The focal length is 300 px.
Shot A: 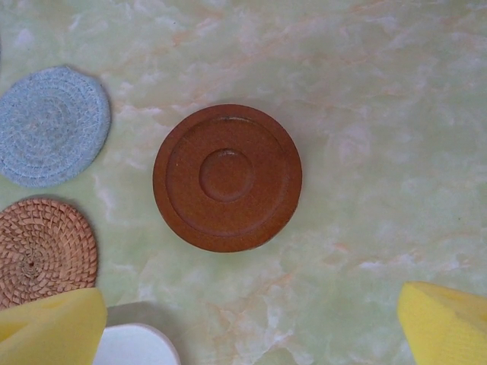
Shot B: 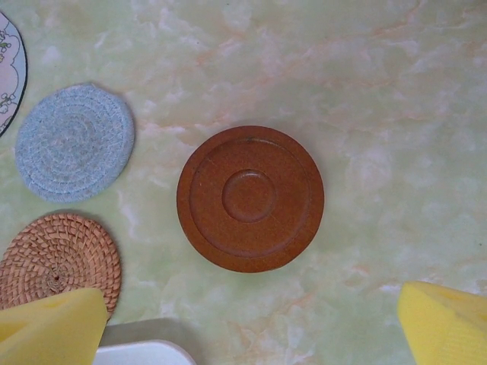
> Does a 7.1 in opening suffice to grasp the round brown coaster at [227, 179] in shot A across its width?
yes
